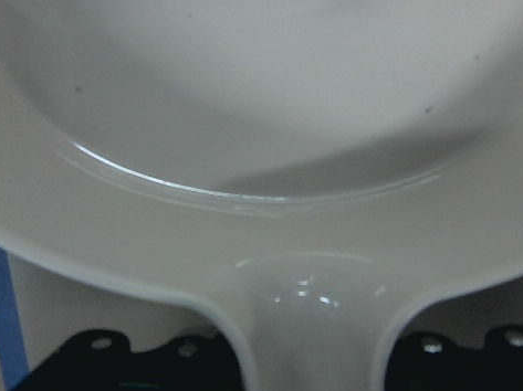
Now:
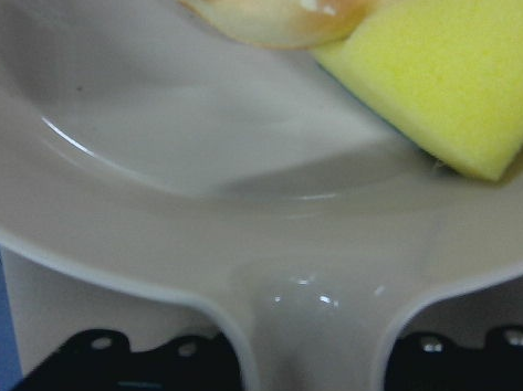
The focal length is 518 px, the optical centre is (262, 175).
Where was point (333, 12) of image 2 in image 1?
moved
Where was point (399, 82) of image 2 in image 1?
moved
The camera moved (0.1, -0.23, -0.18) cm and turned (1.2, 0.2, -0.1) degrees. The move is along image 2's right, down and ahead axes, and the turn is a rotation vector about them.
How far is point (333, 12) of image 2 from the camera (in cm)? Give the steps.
Match in image 1: it moved, so can't triangulate
Depth by eye ≈ 13.8 cm
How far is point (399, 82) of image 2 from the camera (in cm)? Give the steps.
Match in image 1: it moved, so can't triangulate
Depth by eye ≈ 14.0 cm
